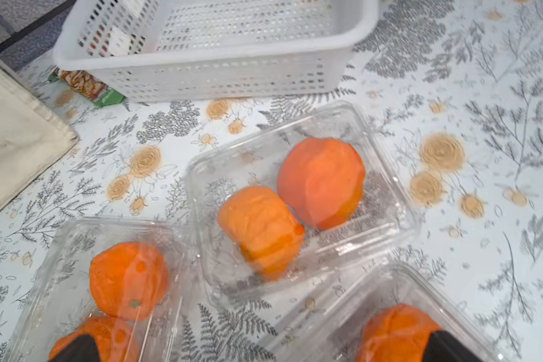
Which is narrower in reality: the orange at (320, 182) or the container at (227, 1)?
orange
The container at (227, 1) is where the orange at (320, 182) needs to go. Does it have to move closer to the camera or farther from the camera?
farther
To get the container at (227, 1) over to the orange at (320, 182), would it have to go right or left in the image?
right
